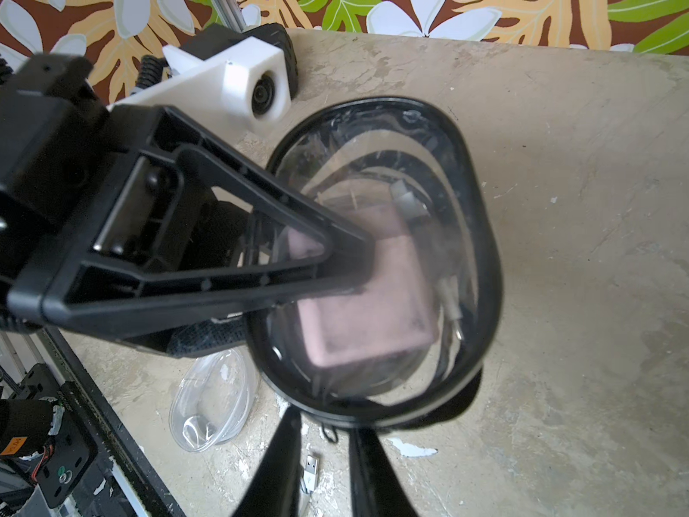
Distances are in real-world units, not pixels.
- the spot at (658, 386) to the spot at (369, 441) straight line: 31.3 cm
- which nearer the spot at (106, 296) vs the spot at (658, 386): the spot at (106, 296)
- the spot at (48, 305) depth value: 6.2 cm
